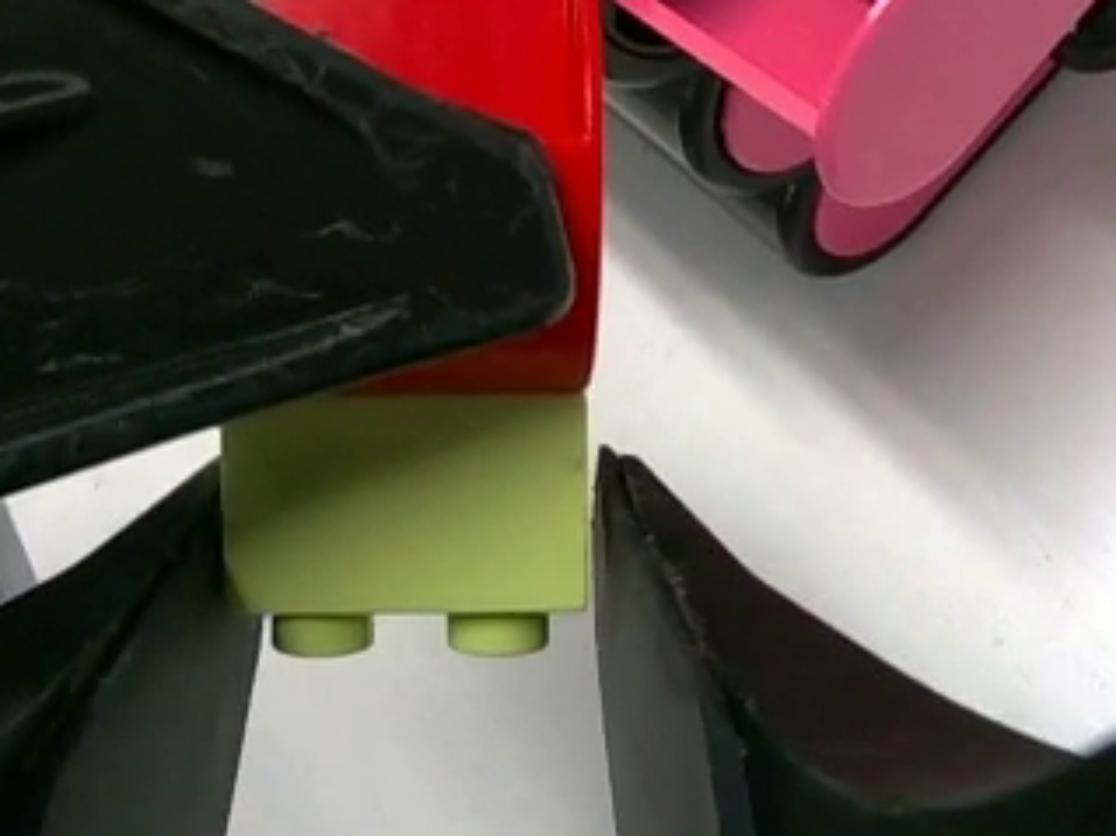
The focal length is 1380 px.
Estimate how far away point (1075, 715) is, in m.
0.33
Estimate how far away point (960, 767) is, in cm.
6.9
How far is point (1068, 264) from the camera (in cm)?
37.0
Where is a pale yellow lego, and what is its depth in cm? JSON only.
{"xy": [365, 505], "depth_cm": 11.9}
